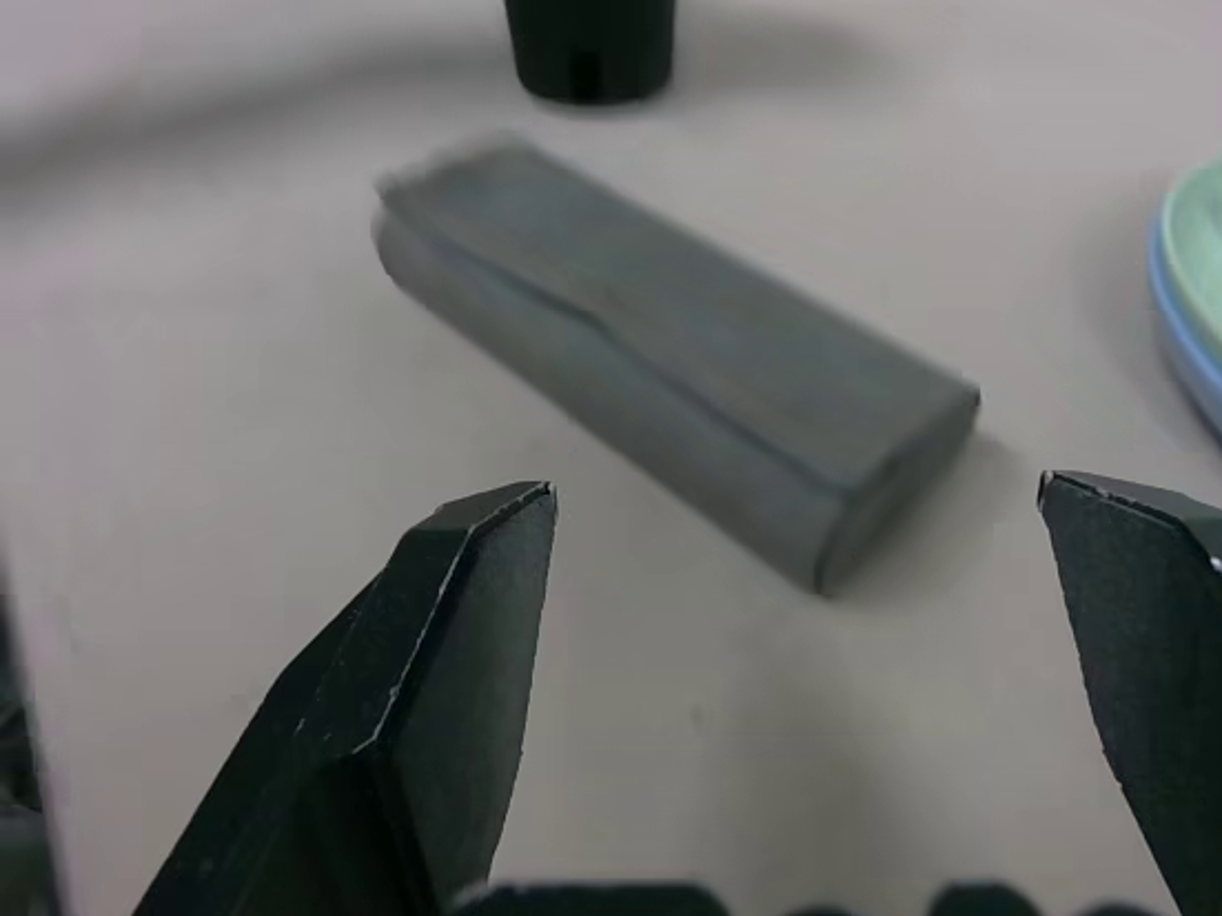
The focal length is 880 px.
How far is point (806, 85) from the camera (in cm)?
32.8
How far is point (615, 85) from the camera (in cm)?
30.3
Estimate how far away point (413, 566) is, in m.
0.07
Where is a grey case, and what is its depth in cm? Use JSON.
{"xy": [795, 426], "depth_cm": 16.7}
